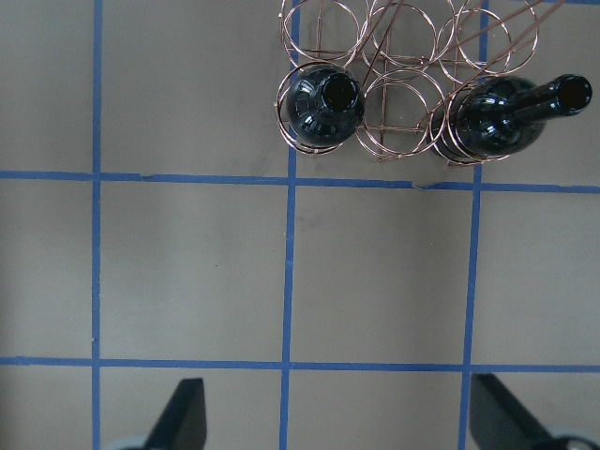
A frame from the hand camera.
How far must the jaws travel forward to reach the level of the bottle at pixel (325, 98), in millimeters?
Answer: 146 millimeters
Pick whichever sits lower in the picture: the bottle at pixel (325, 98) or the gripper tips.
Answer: the gripper tips
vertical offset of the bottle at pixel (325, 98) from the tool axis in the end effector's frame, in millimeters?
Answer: 131 millimeters up
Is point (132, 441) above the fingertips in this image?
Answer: no
